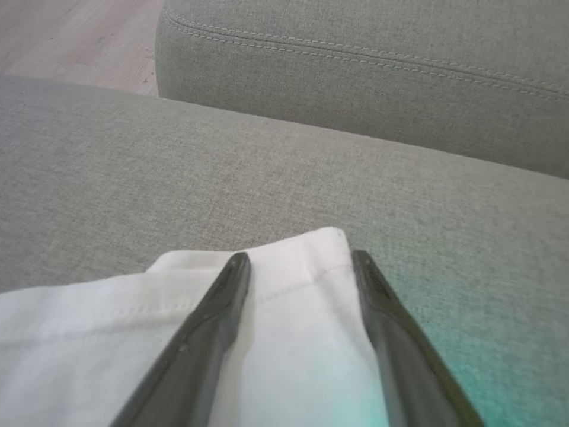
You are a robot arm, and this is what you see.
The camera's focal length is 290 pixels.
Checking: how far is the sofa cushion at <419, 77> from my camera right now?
22.5 cm
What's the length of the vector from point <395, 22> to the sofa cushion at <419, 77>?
4.6 cm
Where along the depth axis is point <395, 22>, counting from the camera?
22.7 cm
